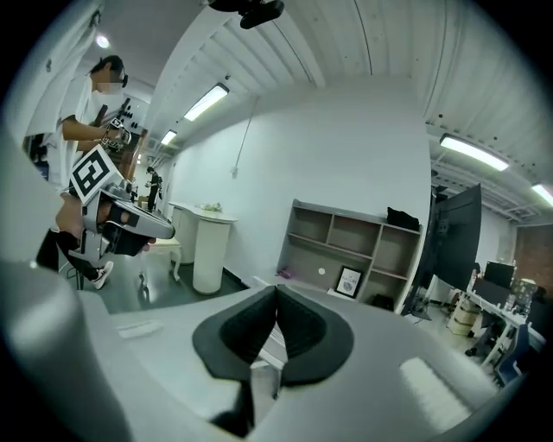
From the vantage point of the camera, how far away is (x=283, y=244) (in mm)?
996

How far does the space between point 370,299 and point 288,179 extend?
1.164 metres

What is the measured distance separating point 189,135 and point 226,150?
249.7 cm

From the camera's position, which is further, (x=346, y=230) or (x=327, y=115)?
(x=327, y=115)

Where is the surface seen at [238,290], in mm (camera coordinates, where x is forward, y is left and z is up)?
(1281, 401, -750)

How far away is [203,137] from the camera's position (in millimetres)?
2321

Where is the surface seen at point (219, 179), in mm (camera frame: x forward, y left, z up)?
(1747, 811, 605)

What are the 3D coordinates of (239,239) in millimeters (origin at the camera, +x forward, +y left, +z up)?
(1418, 407, -208)

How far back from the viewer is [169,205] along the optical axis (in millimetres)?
3108

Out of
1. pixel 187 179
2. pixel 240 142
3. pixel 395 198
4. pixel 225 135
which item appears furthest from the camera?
pixel 187 179

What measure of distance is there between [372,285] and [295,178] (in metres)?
1.037

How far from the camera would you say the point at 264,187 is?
50.69 inches

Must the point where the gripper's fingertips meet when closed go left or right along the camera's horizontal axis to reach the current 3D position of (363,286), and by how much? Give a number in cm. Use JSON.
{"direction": "right", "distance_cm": 55.9}

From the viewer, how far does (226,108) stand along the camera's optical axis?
1.891 meters

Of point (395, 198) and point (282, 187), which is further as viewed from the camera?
point (282, 187)

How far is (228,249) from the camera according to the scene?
1507 mm

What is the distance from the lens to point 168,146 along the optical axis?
3158 mm

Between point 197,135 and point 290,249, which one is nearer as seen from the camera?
point 290,249

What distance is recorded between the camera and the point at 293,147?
3.767 feet

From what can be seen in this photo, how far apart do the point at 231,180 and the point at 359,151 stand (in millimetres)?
1443

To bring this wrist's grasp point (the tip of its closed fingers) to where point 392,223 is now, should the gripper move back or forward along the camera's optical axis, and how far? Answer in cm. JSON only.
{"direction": "forward", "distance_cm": 54.7}

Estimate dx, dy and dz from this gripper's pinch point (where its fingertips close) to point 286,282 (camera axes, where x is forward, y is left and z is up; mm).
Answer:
(776, -80, -390)

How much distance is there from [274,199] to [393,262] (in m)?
1.078

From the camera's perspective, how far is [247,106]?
5.361ft

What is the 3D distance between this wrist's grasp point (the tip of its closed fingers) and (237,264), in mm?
1444

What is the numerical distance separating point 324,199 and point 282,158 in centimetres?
59.8

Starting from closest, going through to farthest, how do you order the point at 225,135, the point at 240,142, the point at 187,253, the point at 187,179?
the point at 187,253 → the point at 240,142 → the point at 225,135 → the point at 187,179
